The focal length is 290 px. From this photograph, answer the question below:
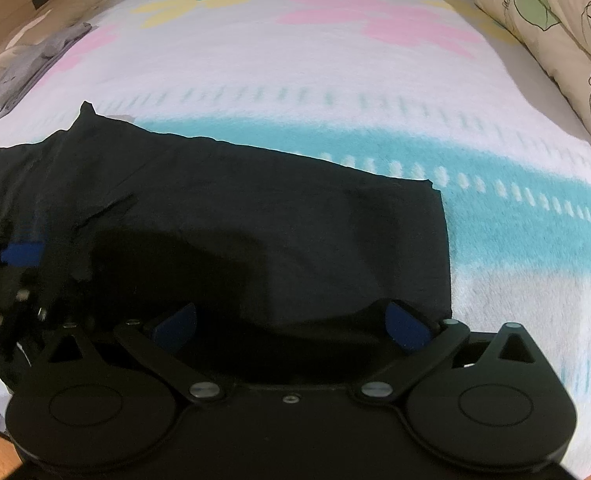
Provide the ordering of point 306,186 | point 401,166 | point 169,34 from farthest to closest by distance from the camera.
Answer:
point 169,34, point 401,166, point 306,186

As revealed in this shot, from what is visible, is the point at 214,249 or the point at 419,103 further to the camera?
the point at 419,103

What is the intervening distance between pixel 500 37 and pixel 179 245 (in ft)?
1.888

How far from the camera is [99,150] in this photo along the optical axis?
0.182 metres

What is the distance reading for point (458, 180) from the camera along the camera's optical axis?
0.186 meters

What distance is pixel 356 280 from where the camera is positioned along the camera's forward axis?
0.136 meters

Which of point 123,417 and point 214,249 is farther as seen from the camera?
point 214,249

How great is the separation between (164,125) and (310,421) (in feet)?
0.855

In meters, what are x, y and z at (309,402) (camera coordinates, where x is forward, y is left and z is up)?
(0.055, -0.003, -0.034)

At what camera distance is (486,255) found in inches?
6.28

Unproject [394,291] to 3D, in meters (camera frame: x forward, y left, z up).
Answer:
(0.132, -0.047, -0.024)

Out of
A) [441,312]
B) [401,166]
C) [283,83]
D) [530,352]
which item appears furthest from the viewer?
[283,83]

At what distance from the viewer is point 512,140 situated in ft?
0.669

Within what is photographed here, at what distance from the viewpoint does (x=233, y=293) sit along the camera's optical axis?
136mm

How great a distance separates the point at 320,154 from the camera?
7.97 inches

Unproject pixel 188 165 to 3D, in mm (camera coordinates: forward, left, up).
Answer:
(172, 67, 47)

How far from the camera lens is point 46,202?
0.547ft

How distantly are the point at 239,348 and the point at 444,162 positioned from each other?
0.612 ft

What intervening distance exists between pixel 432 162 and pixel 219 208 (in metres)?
0.153

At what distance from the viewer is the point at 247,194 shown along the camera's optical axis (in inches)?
6.26

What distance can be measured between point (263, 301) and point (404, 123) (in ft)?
0.591

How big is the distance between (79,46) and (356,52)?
596 mm

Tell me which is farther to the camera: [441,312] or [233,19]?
[233,19]
